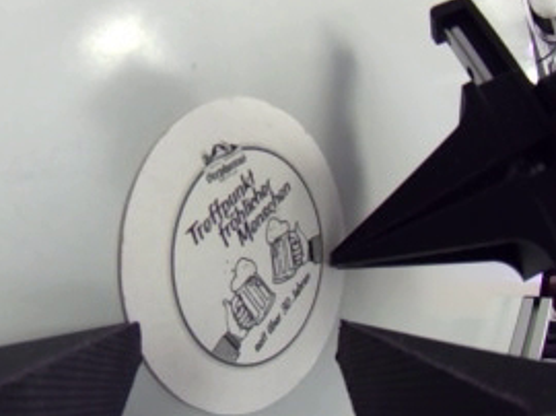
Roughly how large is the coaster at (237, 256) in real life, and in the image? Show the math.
True size: about 10.0 cm
Edge pixels: (230, 99), (230, 414)
Apparent size = 414 - 99 = 315 px
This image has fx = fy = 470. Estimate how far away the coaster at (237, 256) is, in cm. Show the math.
Depth = focal length * true size / apparent size = 470 * 10.0 / 315 = 14.9 cm
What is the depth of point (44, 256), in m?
0.101
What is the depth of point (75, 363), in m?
0.076
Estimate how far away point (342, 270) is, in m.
0.186
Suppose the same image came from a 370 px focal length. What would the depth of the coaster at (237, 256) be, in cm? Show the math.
Depth = focal length * true size / apparent size = 370 * 10.0 / 315 = 11.7 cm
